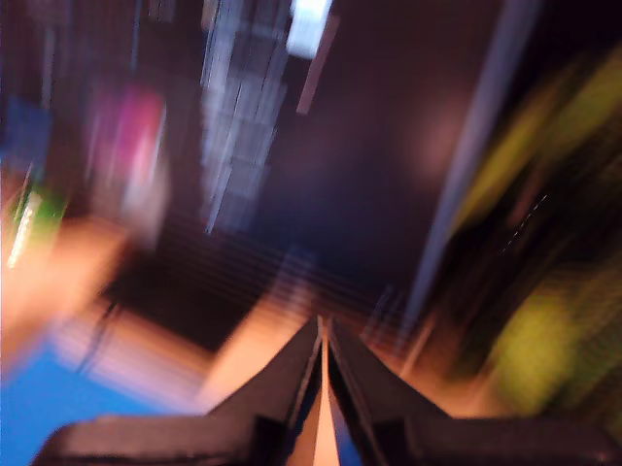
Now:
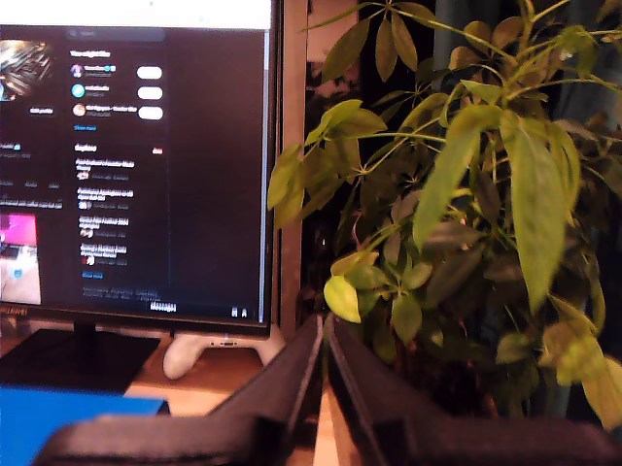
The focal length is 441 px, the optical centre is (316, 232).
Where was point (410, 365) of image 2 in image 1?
hidden
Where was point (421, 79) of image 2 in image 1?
out of view
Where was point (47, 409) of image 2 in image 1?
hidden
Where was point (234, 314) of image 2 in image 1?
hidden
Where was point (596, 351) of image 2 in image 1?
out of view
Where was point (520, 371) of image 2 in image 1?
out of view
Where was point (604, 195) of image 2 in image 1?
out of view
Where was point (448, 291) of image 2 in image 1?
out of view
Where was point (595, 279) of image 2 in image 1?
out of view
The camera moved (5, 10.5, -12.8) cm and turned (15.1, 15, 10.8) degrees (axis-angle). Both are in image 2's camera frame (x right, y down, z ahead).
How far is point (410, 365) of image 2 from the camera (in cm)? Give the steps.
In image 1: hidden, so can't triangulate
Depth by eye ~ 49.9 cm
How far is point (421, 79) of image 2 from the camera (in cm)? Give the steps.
In image 1: out of view, so can't triangulate
Depth by eye ~ 49.8 cm
